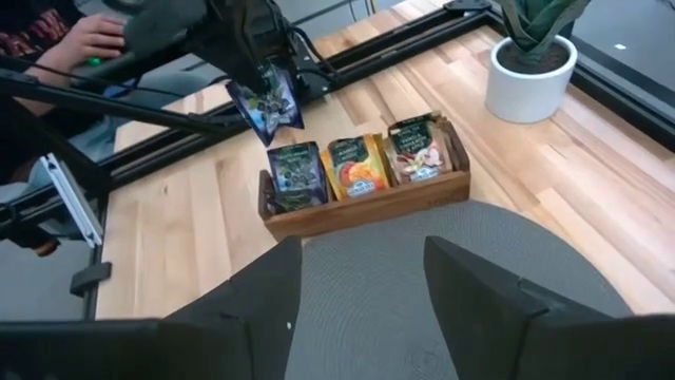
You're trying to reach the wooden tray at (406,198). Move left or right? right
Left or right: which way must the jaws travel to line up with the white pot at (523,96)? right
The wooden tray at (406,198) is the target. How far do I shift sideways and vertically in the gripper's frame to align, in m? 0.072 m to the right; 0.091 m down
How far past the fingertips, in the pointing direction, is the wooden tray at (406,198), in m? ~0.273 m
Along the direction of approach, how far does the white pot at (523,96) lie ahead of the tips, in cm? ~34.3 cm
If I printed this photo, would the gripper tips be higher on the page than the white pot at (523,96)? no
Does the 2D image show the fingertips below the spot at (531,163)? yes
